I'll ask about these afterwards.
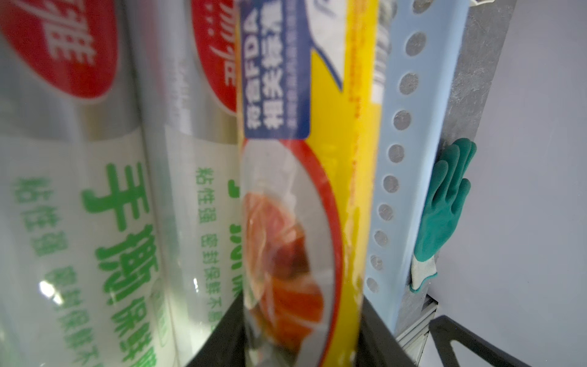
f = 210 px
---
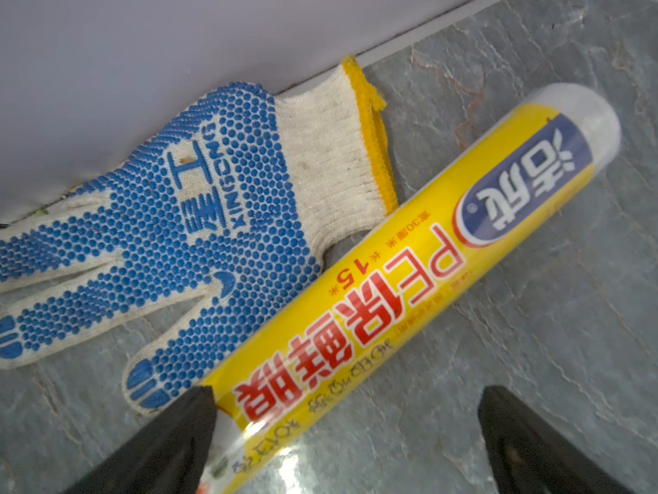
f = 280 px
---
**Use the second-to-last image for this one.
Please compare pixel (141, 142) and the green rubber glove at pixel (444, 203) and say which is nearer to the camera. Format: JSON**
{"result": "pixel (141, 142)"}

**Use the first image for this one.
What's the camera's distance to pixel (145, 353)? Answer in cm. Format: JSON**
{"result_cm": 8.3}

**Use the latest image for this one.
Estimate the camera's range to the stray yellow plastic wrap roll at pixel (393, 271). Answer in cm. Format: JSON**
{"result_cm": 10.0}

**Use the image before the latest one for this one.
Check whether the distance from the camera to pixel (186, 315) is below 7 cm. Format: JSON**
{"result": false}

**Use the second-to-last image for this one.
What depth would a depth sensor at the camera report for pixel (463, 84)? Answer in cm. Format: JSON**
{"result_cm": 27.3}

